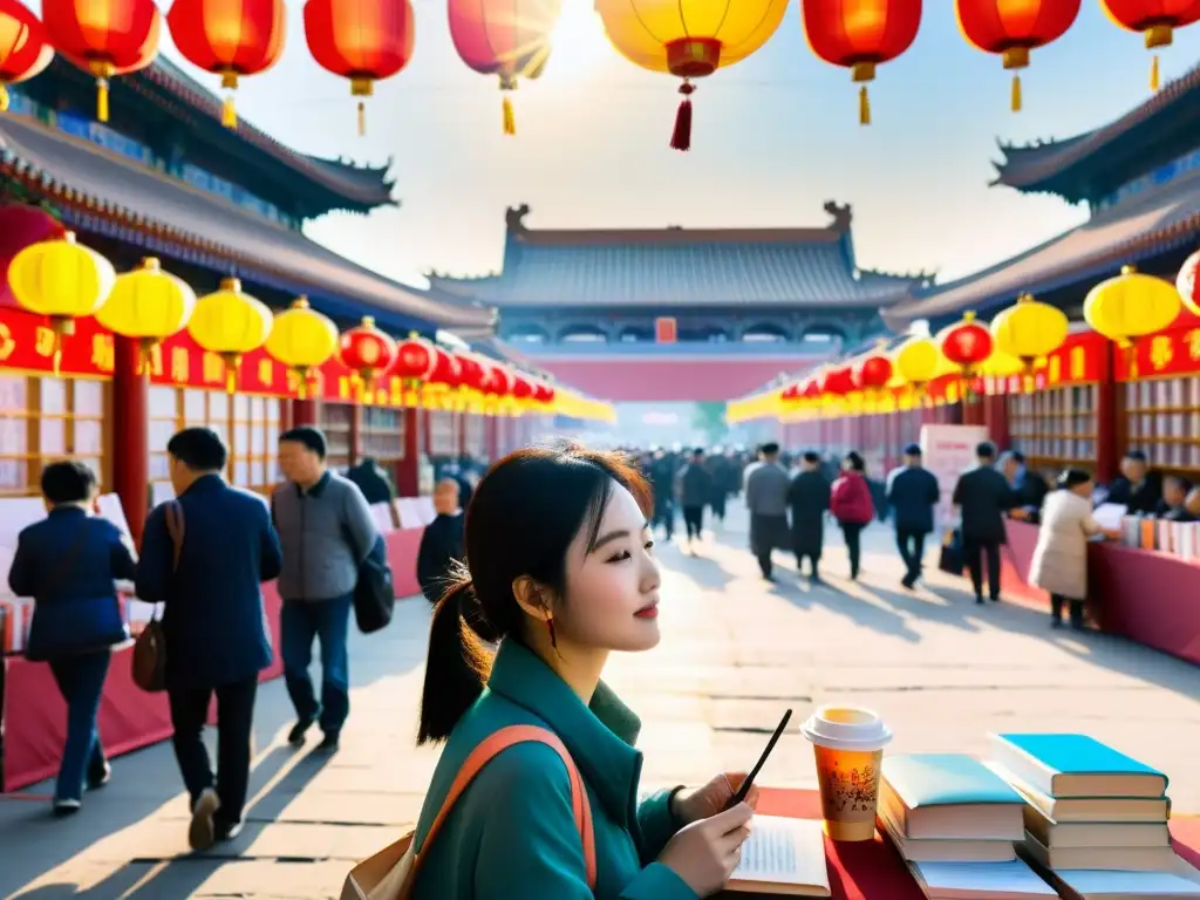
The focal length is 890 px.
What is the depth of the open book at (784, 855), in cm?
137.8
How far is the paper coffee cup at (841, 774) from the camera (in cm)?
149.2
